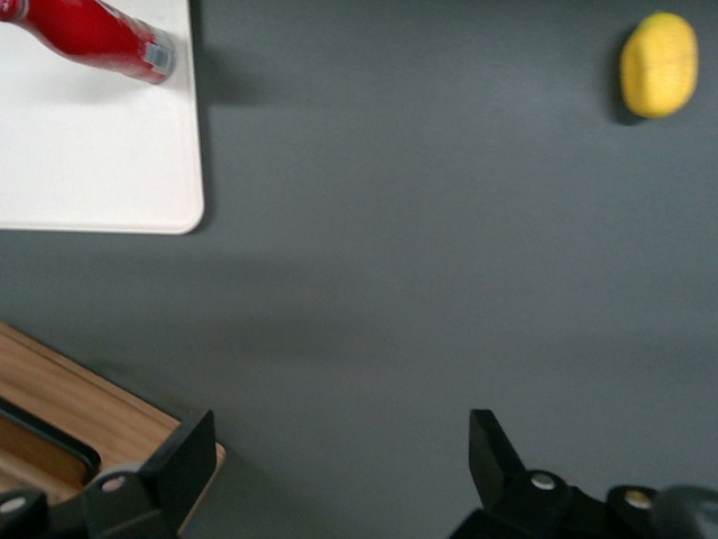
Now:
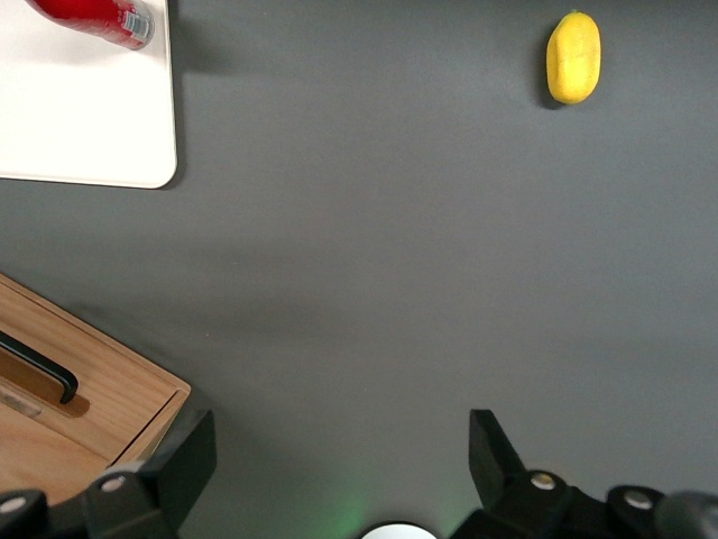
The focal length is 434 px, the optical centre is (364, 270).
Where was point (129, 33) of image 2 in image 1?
[150, 65]
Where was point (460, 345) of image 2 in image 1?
[527, 393]
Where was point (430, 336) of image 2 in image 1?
[492, 384]
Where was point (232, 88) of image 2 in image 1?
[264, 119]
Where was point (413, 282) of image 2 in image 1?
[472, 325]
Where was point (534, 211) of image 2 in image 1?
[610, 241]
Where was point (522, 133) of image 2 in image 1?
[594, 153]
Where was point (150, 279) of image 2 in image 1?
[178, 332]
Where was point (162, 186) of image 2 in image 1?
[188, 231]
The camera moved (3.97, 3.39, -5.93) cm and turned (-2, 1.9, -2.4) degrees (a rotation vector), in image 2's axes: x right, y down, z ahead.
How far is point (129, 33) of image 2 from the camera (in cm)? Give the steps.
Match in image 1: (150, 65)
Lens distortion: small
Without the rotation = (150, 65) rotated by (2, -1.9, 2.4) degrees = (137, 33)
Parallax in x = 137 - 129 = 8 px, too small to triangulate
Depth ≈ 44.5 cm
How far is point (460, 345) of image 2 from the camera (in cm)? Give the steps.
Match in image 1: (527, 393)
Lens distortion: small
Without the rotation = (527, 393) rotated by (2, -1.9, 2.4) degrees = (504, 382)
Parallax in x = 504 - 460 = 44 px
Pixels from centre = 504 - 364 = 140 px
Depth = (focal length · move right - pixels from centre · move ahead) / parallax = (434 · 3.97 - 140 · (-5.93)) / 44 = (1722.98 - (-830.2)) / 44 = 2553.18 / 44 = 58.0 cm
